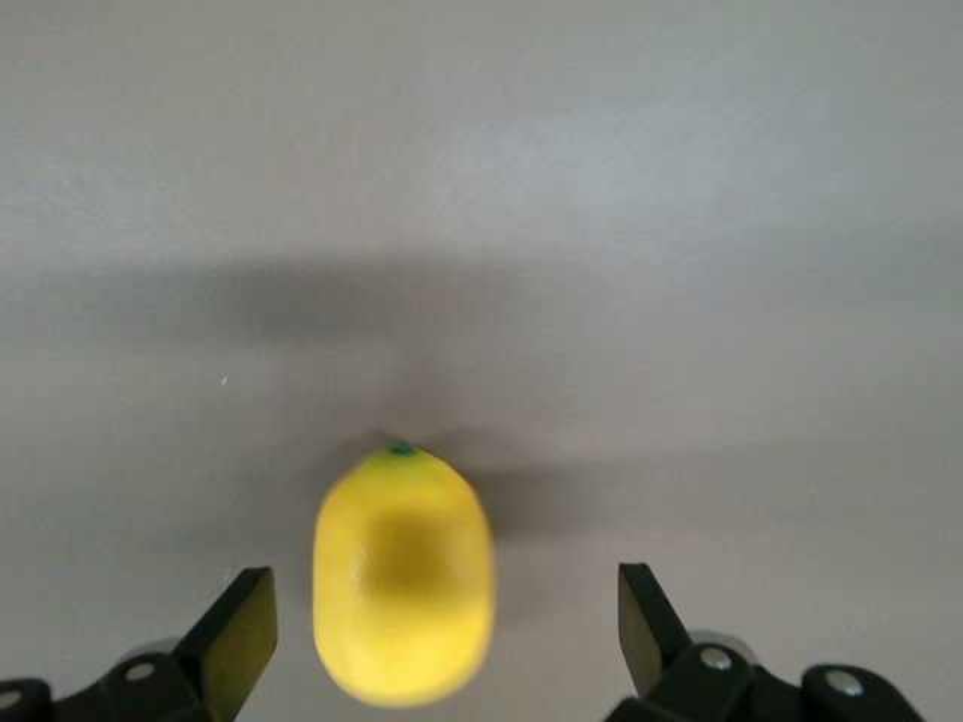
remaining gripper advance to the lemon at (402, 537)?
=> 0.020 meters
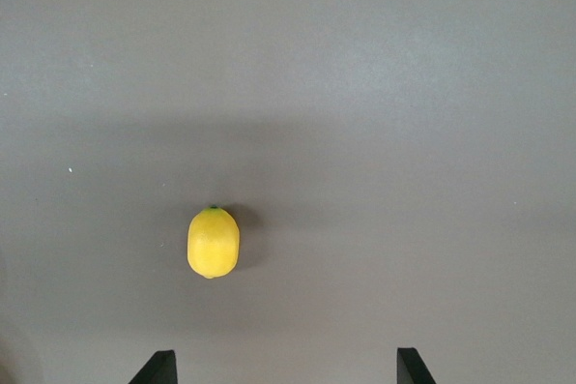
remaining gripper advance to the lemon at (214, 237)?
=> 0.272 meters
